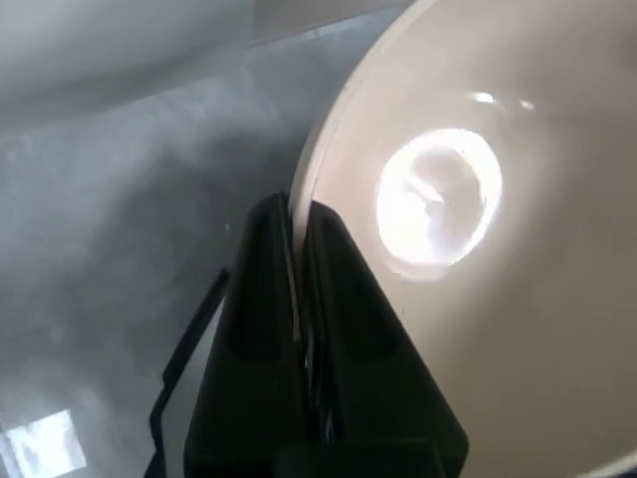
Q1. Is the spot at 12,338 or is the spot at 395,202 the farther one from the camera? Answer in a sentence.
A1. Comparing the spot at 12,338 with the spot at 395,202, the object at greater depth is the spot at 12,338.

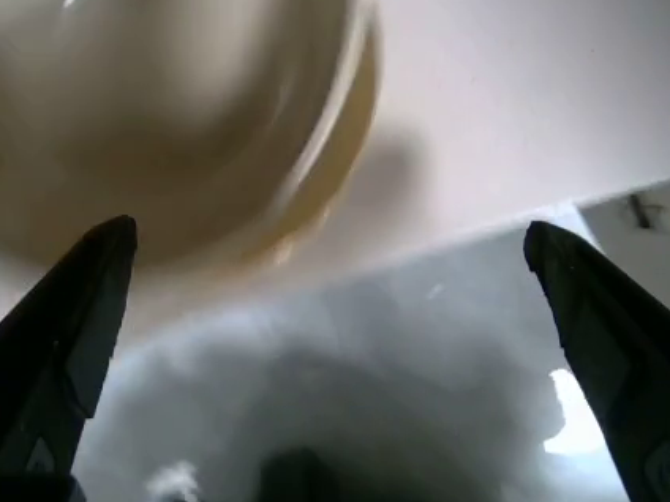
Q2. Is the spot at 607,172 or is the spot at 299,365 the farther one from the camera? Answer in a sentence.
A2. Comparing the spot at 607,172 with the spot at 299,365, the object at greater depth is the spot at 299,365.

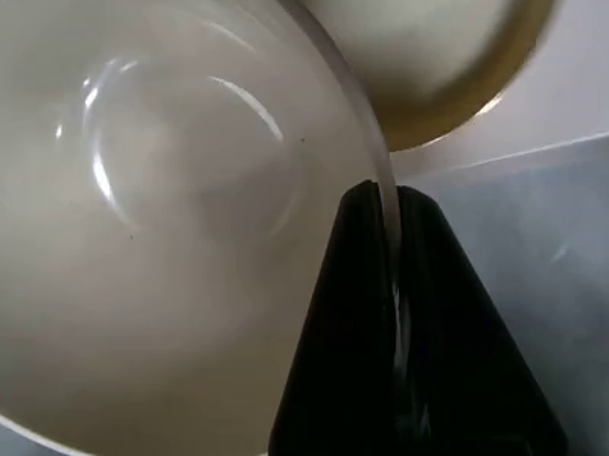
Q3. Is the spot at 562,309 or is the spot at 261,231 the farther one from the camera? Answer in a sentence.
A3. Comparing the spot at 562,309 with the spot at 261,231, the object at greater depth is the spot at 562,309.

